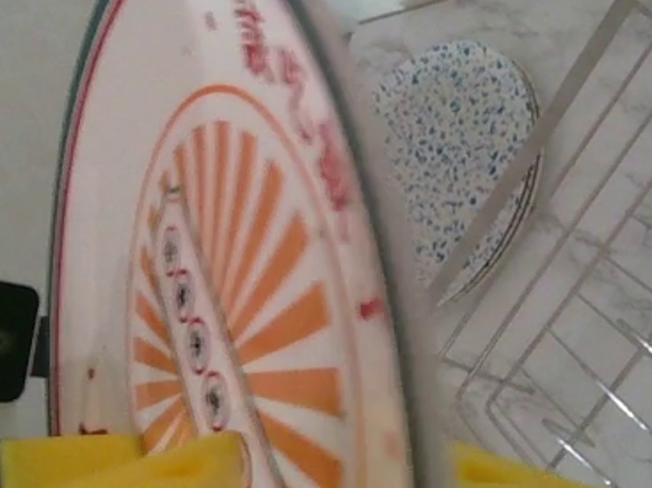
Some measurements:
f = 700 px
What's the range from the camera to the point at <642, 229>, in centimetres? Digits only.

44

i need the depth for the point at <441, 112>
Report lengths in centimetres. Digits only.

61

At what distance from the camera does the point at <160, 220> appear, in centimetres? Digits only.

16

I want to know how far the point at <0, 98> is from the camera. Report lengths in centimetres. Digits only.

68

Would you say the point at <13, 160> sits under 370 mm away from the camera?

no

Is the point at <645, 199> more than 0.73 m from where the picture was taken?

no

